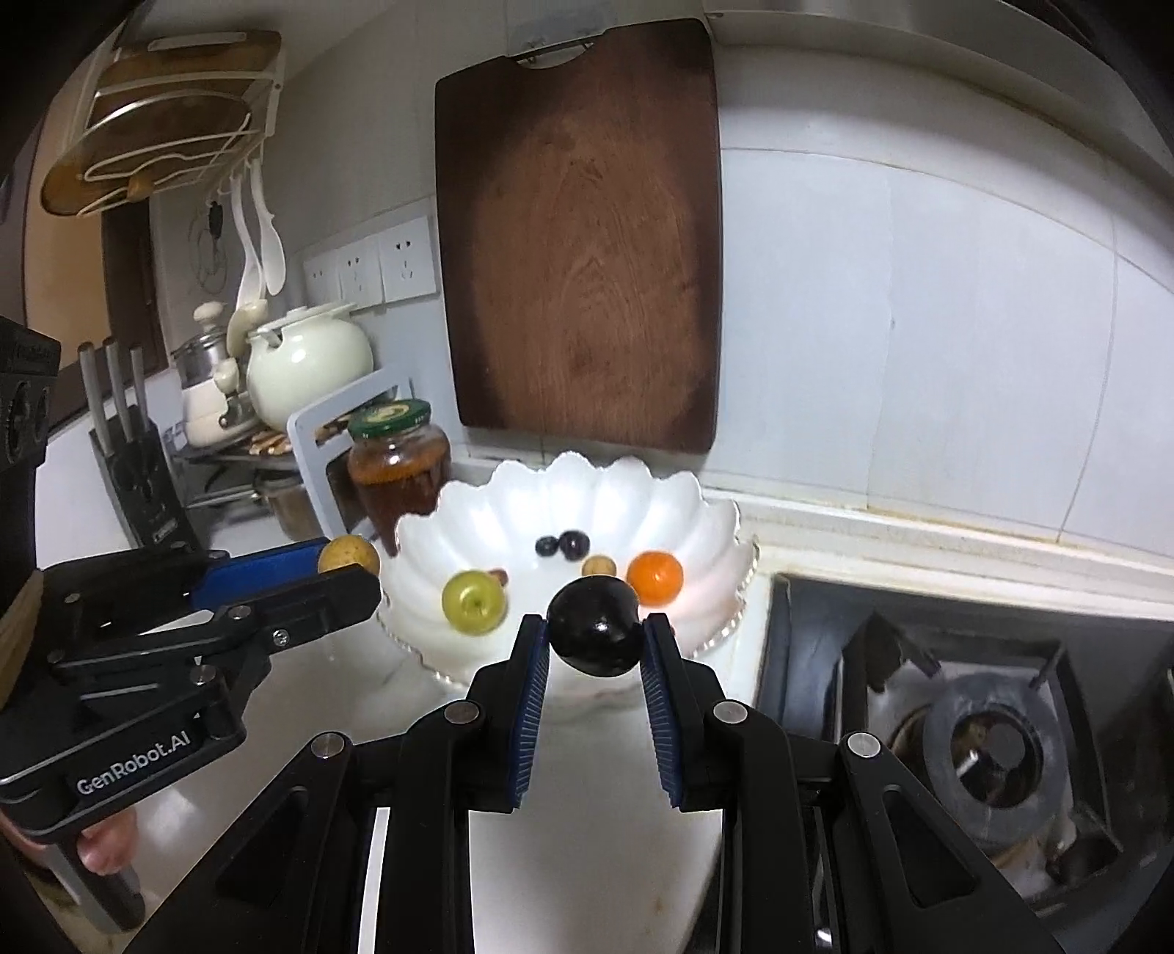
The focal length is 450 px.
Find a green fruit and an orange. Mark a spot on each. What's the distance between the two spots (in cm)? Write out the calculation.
Green fruit: pixel (475, 597), depth: about 31.5 cm
Orange: pixel (654, 574), depth: about 33.6 cm
Gap in the image plane: about 13.2 cm
Depth gap = 33.6 - 31.5 = 2.1 cm
Total distance = sqrt(gap in the image plane^2 + depth gap^2) = sqrt(13.2^2 + 2.1^2) = 13.4 cm
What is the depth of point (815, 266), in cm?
29.3
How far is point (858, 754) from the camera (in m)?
0.06
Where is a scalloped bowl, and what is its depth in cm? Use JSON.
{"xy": [629, 511], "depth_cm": 43.1}
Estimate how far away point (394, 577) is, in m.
0.32
